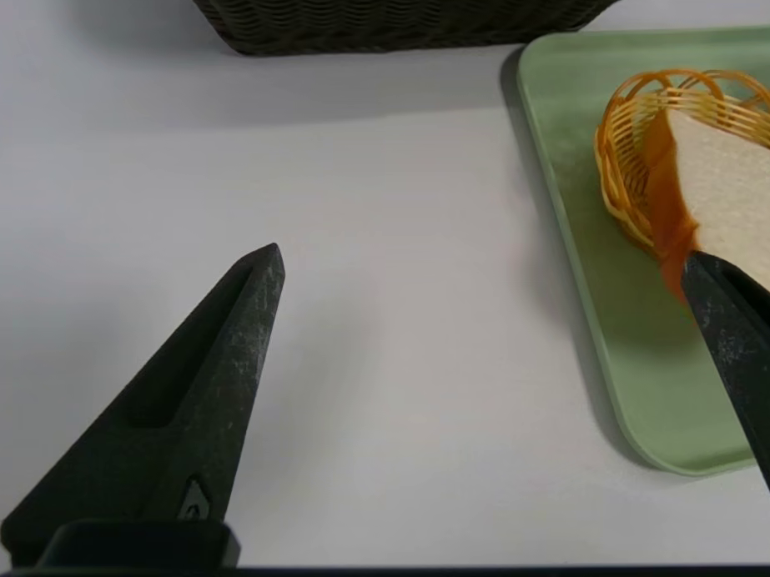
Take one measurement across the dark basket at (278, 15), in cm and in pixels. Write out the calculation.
True size: about 22.3 cm
Edge pixels: (205, 15), (596, 15)
Size in the image = 596 - 205 = 391 px
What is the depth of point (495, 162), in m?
0.309
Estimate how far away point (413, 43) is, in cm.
32.3
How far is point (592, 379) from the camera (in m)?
0.269
